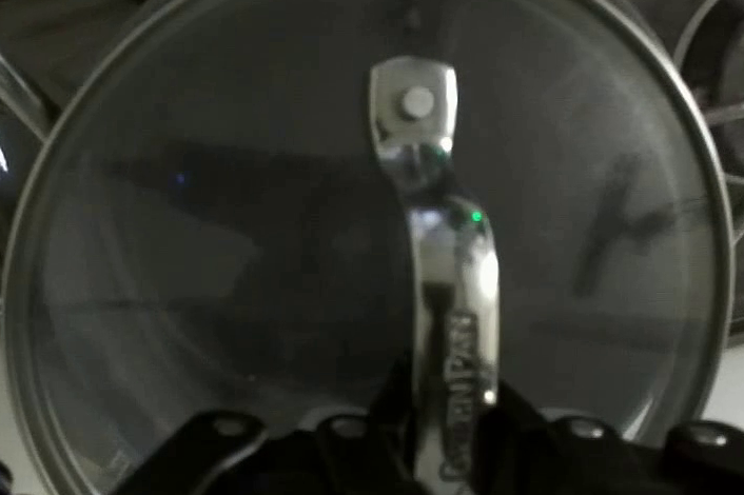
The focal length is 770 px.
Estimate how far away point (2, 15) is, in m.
0.281
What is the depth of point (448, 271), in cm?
14.2
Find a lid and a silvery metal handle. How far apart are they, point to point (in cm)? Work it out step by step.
Lid: at (208, 278), depth ~ 18.8 cm
Silvery metal handle: at (414, 88), depth ~ 16.1 cm
Difference in the image plane ~ 6.0 cm
Depth difference = 18.8 - 16.1 = 2.7 cm
Total distance = sqrt(difference in the image plane**2 + depth difference**2) = sqrt(6.0**2 + 2.7**2) = 6.6 cm
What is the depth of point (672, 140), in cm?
18.4
